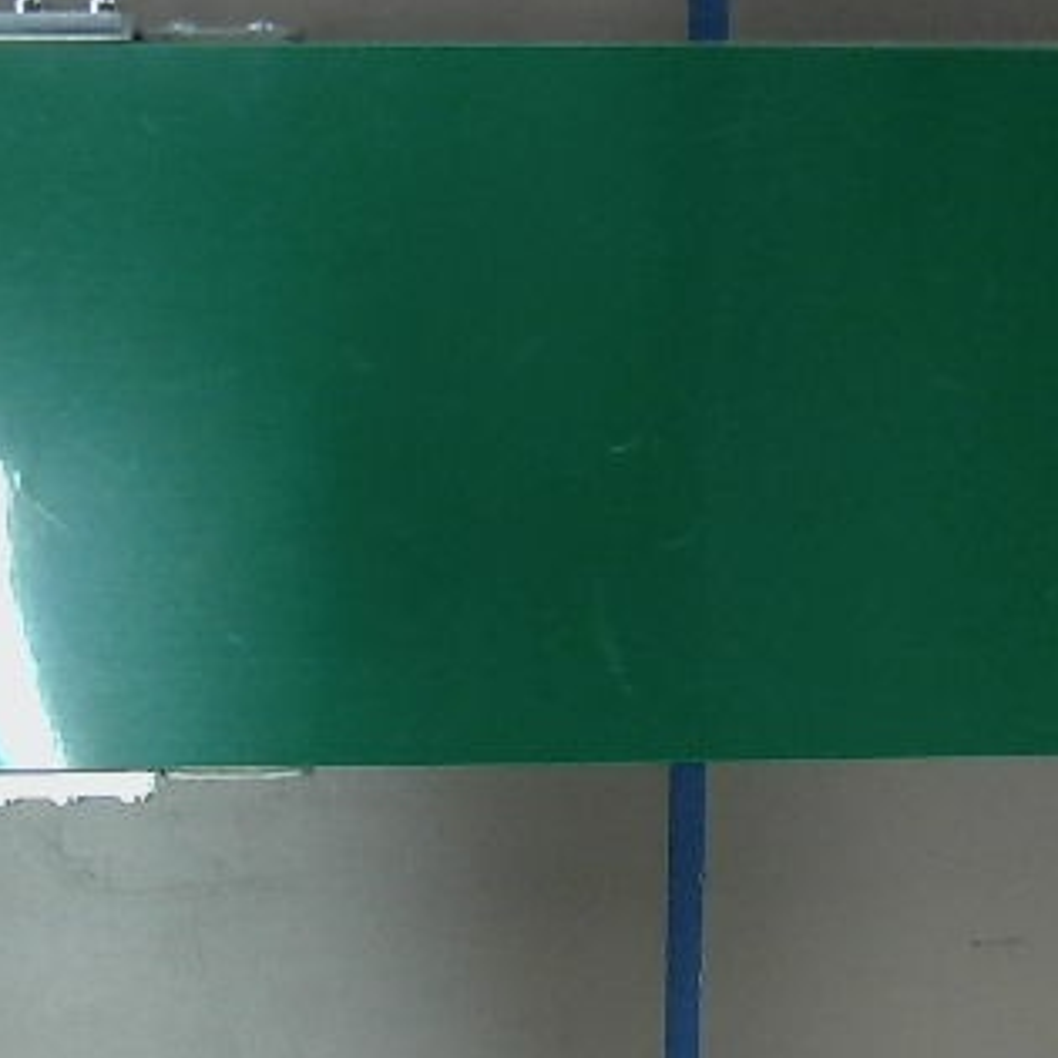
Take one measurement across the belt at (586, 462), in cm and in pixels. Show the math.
True size ≈ 15.0 cm
Endpoints: (586, 48), (586, 760)
Size in the image = 760 − 48 = 712 px
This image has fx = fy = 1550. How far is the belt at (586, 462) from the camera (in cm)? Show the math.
Distance from the camera = focal length × true size ÷ size in the image = 1550 × 15.0 ÷ 712 = 32.7 cm
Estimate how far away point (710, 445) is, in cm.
33.4
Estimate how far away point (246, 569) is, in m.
0.34
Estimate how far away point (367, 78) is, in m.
0.32
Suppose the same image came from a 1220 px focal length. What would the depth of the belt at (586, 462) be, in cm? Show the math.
Distance from the camera = focal length × true size ÷ size in the image = 1220 × 15.0 ÷ 712 = 25.7 cm
